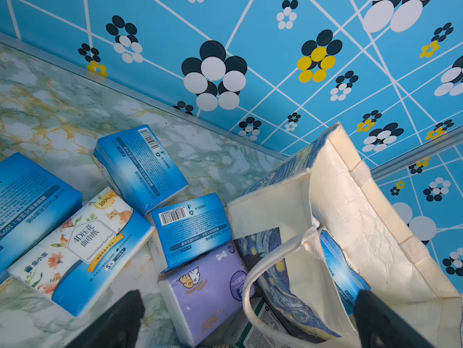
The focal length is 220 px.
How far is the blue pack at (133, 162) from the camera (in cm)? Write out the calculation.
True size ≈ 13.3 cm
Endpoints: (114, 134), (163, 203)
Apparent size = √((163 - 114)² + (203 - 134)²) = 85 px
Depth = focal length × true size / apparent size = 220 × 13.3 / 85 = 34.4 cm
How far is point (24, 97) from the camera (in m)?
0.368
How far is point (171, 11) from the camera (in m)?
0.406
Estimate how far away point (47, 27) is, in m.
0.410
